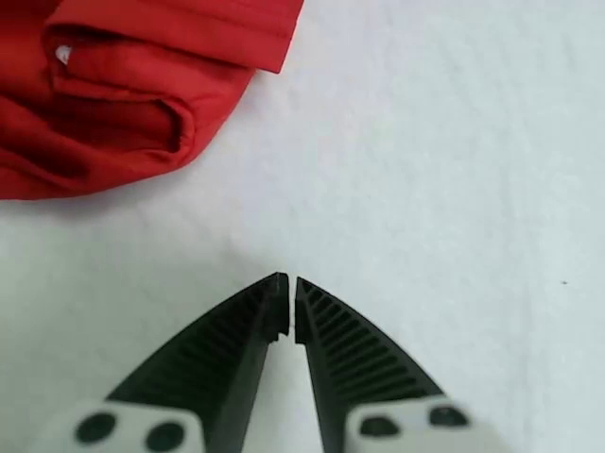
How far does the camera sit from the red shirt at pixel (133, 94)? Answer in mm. About 142 millimeters.
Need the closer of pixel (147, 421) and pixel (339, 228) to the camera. Pixel (147, 421).
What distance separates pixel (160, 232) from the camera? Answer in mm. About 159 millimeters.
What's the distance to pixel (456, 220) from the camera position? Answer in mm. About 163 millimeters.
